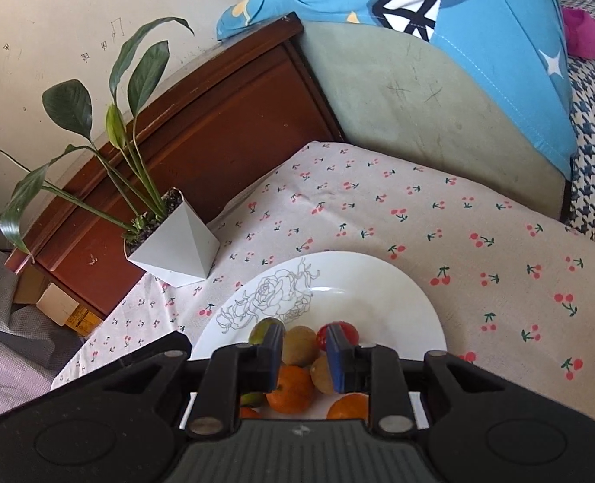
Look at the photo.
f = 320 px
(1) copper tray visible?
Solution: No.
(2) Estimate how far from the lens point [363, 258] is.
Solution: Around 9 inches.
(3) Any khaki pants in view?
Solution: No.
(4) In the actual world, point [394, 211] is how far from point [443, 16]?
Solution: Around 7 inches.
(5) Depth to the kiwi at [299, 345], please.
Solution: Around 8 inches.
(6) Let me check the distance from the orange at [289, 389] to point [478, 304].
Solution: Around 5 inches.
